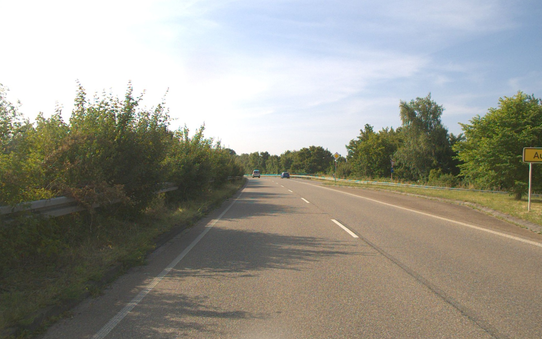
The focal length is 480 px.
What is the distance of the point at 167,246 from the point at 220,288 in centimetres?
367

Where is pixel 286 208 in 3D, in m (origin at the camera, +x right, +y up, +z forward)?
(0.59, -1.46, 18.58)

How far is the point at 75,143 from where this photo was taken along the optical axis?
27.7 ft

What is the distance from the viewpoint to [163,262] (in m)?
7.81

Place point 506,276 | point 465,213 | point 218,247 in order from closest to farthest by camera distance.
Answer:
point 506,276 < point 218,247 < point 465,213

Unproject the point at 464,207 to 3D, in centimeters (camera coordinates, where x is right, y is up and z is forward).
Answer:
(803, -151, 1960)

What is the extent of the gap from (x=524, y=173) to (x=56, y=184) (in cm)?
2542

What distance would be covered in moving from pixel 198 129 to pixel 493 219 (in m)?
11.7

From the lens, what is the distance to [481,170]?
26.5 m

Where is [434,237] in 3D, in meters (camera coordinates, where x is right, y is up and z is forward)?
(3.73, -1.47, 10.81)

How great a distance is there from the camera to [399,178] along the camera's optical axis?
202 feet

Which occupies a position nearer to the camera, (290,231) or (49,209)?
(49,209)

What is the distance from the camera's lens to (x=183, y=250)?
9.09 metres

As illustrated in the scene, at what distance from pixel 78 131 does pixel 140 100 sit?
83.9 inches

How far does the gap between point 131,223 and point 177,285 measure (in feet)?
16.3

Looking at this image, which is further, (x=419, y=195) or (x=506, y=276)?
(x=419, y=195)

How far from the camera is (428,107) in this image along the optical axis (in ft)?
187

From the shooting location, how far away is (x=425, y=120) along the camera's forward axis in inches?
2276

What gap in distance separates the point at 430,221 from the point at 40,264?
1120 centimetres

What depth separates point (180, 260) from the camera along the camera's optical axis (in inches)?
318

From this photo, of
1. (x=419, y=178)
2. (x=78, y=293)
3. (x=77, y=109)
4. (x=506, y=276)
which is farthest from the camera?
(x=419, y=178)

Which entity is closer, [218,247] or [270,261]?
[270,261]

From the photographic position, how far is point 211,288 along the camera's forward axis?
6.19 meters
